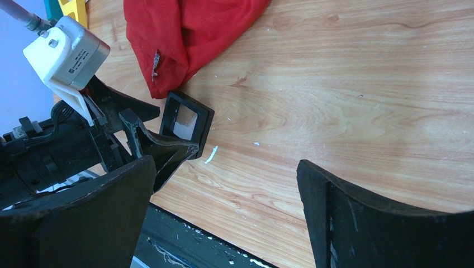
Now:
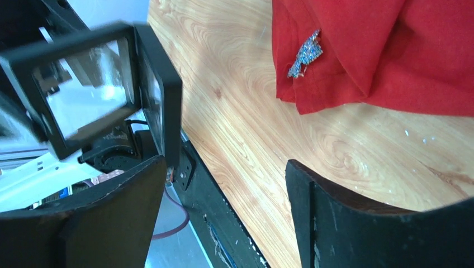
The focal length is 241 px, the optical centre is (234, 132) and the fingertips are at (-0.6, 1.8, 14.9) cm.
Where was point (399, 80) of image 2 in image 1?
[195, 51]
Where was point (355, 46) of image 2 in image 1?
[169, 44]
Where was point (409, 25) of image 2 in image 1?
[187, 27]
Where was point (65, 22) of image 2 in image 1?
out of view
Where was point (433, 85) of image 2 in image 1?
[205, 44]
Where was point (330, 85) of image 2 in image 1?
[172, 72]
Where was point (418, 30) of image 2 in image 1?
[191, 27]
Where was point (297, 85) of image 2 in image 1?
[157, 81]
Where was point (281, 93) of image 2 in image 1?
[153, 92]
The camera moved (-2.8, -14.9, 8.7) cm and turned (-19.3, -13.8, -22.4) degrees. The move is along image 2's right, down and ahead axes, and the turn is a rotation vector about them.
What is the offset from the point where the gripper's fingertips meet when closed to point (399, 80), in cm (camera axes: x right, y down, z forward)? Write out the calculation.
Same point in image 1: (195, 51)
Lens distortion: small
Without the rotation = (195, 51) rotated by (19.3, 13.8, 22.4) degrees = (310, -54)
Shift in y = -54 − 80 = -134 px
Pixels from centre = -54 − 132 = -186 px
Depth = (focal length × move down − pixels from centre × move ahead) / shift = (241 × (-14.9) − (-186) × 8.7) / (-134) = (-3590.9 − (-1618.2)) / (-134) = -1972.7 / (-134) = 14.7 cm
Right of the camera ≈ 10.2 cm
Down from the camera ≈ -3.3 cm
From the fingertips = (right, down, depth) − fingertips = (10.2, -3.3, 14.7) − (-0.6, 1.8, 14.9) = (10.8, -5.1, -0.2) cm
Between the fingers? no
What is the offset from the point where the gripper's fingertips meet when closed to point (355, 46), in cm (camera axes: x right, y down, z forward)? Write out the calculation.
Same point in image 1: (169, 44)
Lens distortion: small
Without the rotation = (169, 44) rotated by (19.3, 13.8, 22.4) degrees = (284, -72)
Shift in y = -72 − 46 = -118 px
Pixels from centre = -72 − 132 = -204 px
Depth = (focal length × move down − pixels from centre × move ahead) / shift = (241 × (-14.9) − (-204) × 8.7) / (-118) = (-3590.9 − (-1774.8)) / (-118) = -1816.1 / (-118) = 15.4 cm
Right of the camera = (x − centre x) × depth / focal length = (355 − 234) × 15.4 / 241 = 7.7 cm
Down from the camera = (y − centre y) × depth / focal length = (46 − 132) × 15.4 / 241 = -5.5 cm
From the fingertips = (right, down, depth) − fingertips = (7.7, -5.5, 15.4) − (-0.6, 1.8, 14.9) = (8.3, -7.3, 0.5) cm
Between the fingers? no
